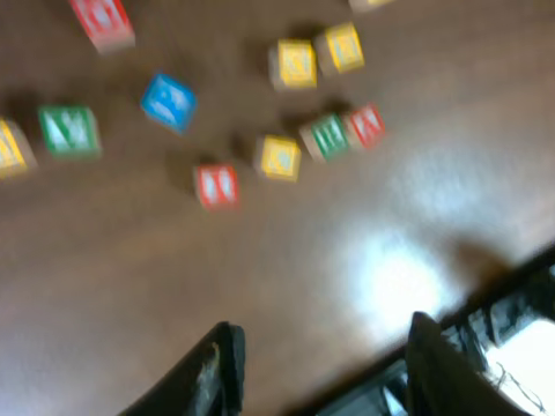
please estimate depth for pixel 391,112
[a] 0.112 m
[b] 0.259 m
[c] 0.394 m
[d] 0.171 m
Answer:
c
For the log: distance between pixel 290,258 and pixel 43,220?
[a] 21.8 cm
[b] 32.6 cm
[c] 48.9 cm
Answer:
a
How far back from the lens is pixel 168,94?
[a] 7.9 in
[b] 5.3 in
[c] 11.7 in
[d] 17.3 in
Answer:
c
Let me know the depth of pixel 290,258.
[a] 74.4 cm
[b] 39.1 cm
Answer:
b
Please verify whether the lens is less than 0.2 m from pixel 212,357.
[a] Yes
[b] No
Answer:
a
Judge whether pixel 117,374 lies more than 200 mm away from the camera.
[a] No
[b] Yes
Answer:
b
